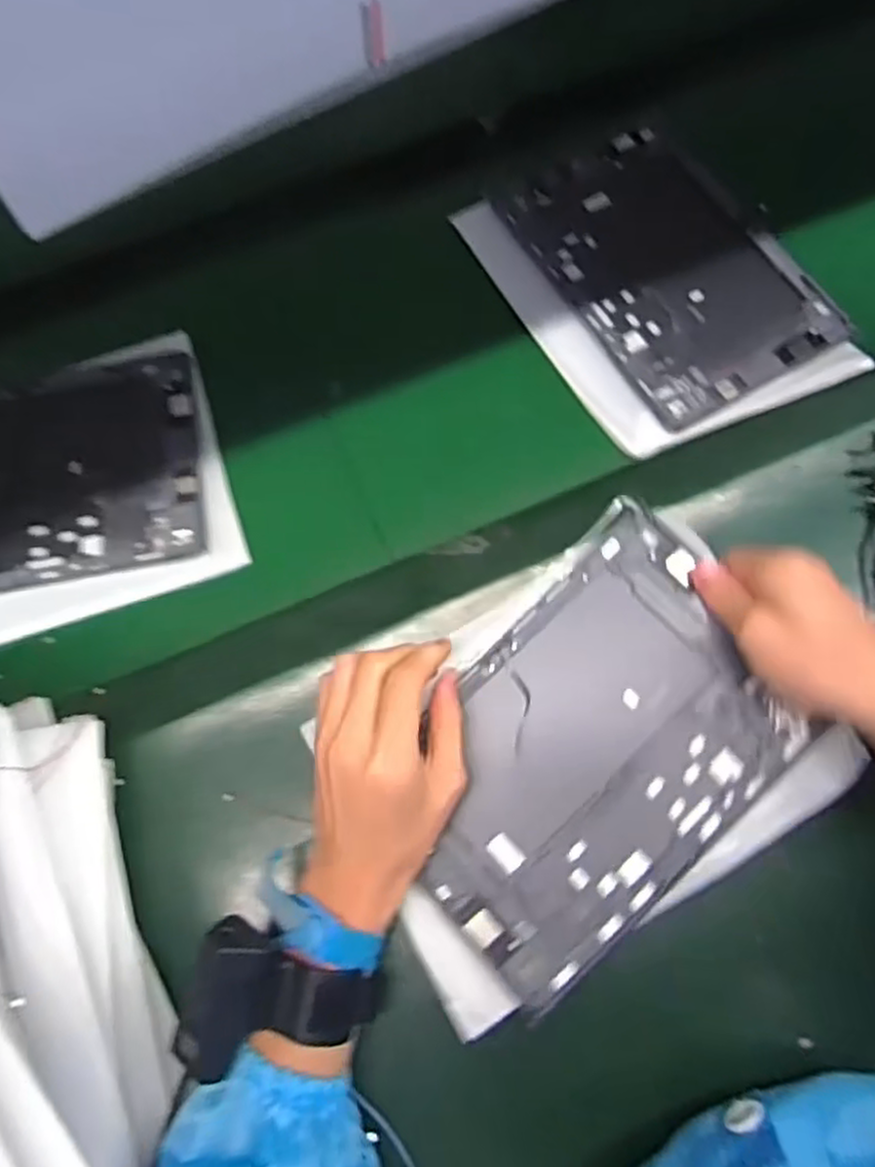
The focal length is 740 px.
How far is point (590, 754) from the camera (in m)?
0.44
